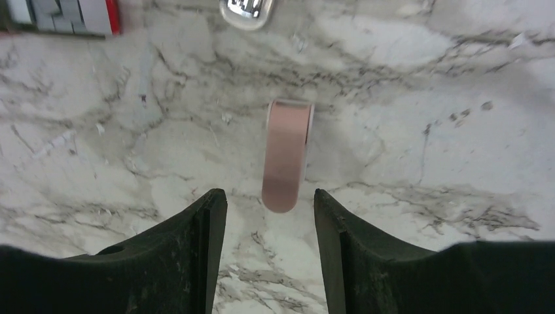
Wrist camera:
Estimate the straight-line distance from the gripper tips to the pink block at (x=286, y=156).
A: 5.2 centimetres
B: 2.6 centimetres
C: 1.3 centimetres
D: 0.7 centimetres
B
